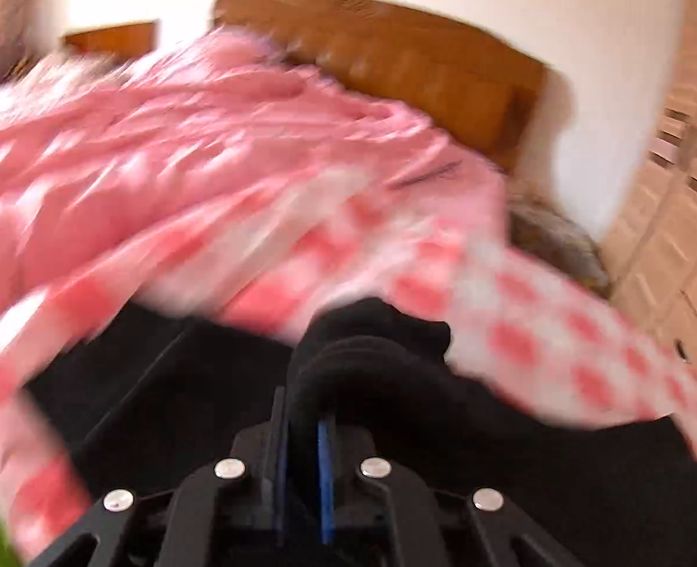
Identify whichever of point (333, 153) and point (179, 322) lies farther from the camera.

point (333, 153)

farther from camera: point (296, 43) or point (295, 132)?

point (296, 43)

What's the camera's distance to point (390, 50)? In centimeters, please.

146

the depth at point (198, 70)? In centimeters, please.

114

